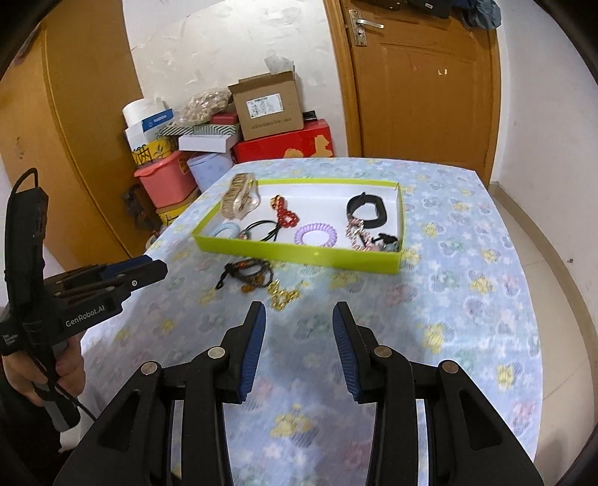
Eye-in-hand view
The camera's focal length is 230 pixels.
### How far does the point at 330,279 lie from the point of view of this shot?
24.6 cm

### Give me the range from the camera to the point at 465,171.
36.7 cm

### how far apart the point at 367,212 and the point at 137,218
92.7 cm

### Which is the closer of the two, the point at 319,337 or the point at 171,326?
the point at 319,337

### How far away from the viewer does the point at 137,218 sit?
80.1 cm

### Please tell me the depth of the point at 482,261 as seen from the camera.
21.4 cm

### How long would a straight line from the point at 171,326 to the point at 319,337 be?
17.4 cm

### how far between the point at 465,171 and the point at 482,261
26.6 cm

